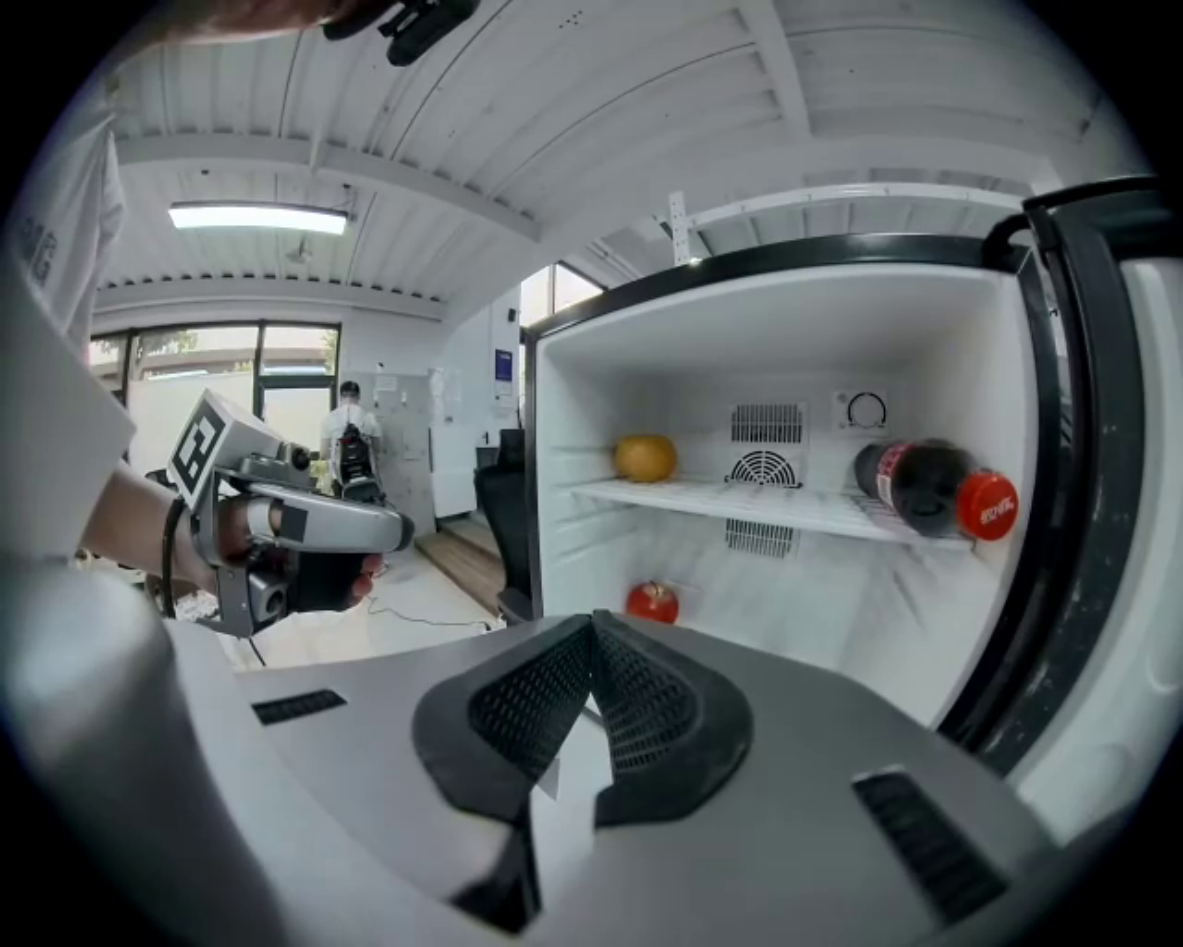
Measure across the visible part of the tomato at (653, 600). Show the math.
Real span: about 8.2 cm
Opposite edges: (626, 595), (679, 606)
Span in pixels = sqrt((679 - 626)^2 + (606 - 595)^2) = 54 px
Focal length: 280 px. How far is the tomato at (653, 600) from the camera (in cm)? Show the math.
Depth = focal length * real span / span in pixels = 280 * 8.2 / 54 = 42.5 cm
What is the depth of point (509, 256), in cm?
206.2
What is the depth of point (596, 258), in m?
4.221
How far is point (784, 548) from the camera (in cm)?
31.4
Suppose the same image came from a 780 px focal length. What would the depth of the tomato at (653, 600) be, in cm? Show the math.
Depth = focal length * real span / span in pixels = 780 * 8.2 / 54 = 118.4 cm
